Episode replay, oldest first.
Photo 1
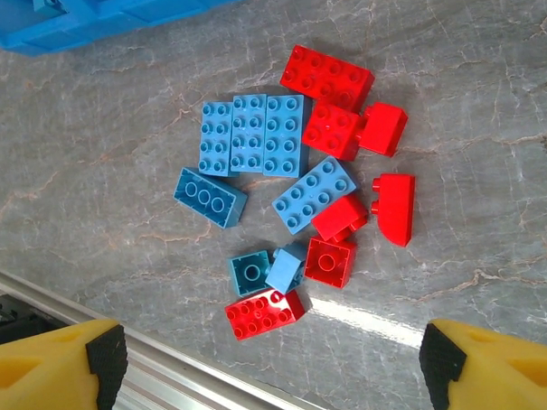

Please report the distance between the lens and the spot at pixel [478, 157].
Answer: Roughly 23.5 cm from the viewpoint.
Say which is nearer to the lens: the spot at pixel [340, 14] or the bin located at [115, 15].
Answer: Should be the spot at pixel [340, 14].
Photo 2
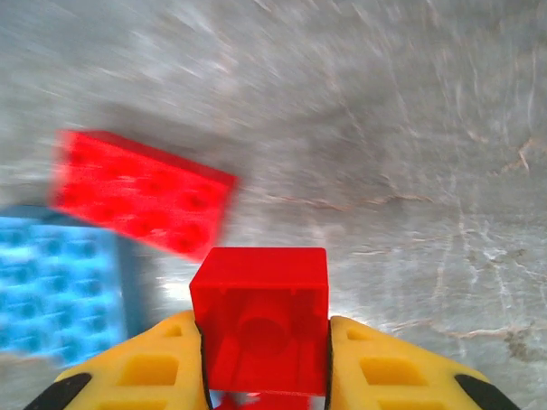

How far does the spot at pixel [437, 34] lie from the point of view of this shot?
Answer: Approximately 11.6 cm.
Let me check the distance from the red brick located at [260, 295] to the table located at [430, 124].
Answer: I get 8.8 cm.
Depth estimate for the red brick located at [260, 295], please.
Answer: Its depth is about 7.4 cm.
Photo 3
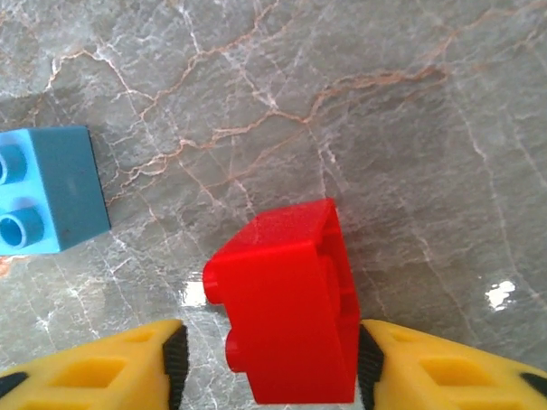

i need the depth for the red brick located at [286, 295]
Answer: Roughly 6.3 cm.
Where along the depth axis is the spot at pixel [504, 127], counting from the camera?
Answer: Its depth is about 7.3 cm.
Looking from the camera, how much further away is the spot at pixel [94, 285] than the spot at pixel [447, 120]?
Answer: Something like 3.8 cm.
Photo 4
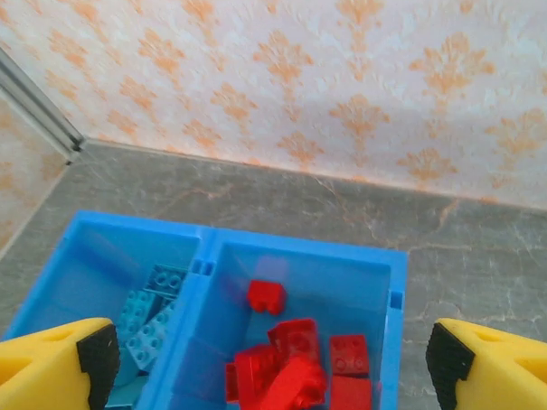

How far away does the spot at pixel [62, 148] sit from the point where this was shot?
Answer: Maybe 60.8 cm.
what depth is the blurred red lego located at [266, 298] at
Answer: Roughly 34.1 cm from the viewpoint.
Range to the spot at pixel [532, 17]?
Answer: Around 23.1 cm.
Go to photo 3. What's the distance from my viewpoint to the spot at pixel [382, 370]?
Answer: Somewhere near 7.5 cm.
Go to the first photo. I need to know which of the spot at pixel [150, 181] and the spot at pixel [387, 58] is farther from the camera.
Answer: That's the spot at pixel [150, 181].
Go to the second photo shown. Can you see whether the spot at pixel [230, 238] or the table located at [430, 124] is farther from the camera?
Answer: Looks like the spot at pixel [230, 238].
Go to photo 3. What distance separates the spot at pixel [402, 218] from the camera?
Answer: Roughly 8.3 cm from the viewpoint.
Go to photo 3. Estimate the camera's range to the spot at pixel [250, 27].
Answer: The camera is 8.2 cm from the spot at pixel [250, 27].
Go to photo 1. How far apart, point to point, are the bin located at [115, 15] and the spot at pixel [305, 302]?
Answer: ~30.3 cm
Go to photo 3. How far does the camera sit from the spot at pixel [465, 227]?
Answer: 8.0 cm or so.
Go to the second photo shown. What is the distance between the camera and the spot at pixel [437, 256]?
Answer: I'd estimate 13.2 cm.
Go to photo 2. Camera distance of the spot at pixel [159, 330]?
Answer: 8.0 cm from the camera.
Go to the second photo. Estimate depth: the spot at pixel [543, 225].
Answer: Close to 12.3 cm.
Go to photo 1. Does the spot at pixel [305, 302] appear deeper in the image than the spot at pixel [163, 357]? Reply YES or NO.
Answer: NO
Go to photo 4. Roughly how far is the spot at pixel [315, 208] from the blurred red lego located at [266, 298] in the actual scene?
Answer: The distance is about 13.2 cm.
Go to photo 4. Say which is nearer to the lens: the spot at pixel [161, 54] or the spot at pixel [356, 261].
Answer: It looks like the spot at pixel [356, 261] is nearer.
